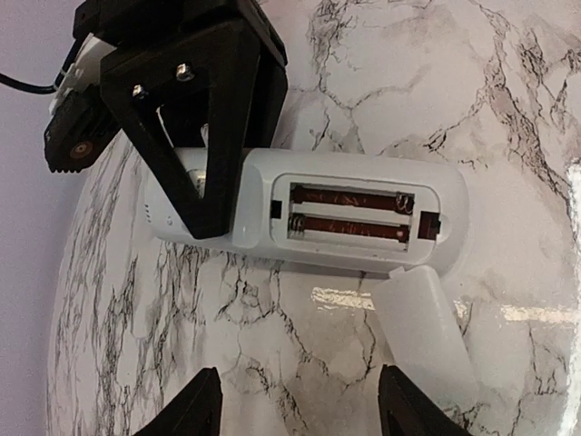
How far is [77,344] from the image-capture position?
0.309 m

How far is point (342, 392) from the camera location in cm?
12.5

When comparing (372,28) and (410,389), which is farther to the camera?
(372,28)

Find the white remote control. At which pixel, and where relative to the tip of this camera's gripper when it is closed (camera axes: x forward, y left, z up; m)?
(255, 213), offset (0.022, 0.016, 0.057)

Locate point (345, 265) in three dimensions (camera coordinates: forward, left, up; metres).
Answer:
(0.117, -0.019, -0.016)

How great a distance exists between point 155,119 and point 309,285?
10.6cm

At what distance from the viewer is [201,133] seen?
0.480 ft

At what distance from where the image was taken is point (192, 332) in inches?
7.50

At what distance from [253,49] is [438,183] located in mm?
81

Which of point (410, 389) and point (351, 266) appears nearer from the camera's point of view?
point (410, 389)

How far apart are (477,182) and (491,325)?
6.2cm

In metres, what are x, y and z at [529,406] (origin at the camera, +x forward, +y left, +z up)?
(0.079, -0.090, -0.070)

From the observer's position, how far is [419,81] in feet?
0.497

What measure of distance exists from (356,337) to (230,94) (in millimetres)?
113

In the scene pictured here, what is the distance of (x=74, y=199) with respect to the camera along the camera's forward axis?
0.489 meters

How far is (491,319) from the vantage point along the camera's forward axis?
0.330 feet

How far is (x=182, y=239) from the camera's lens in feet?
0.421

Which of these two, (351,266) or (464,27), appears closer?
(351,266)
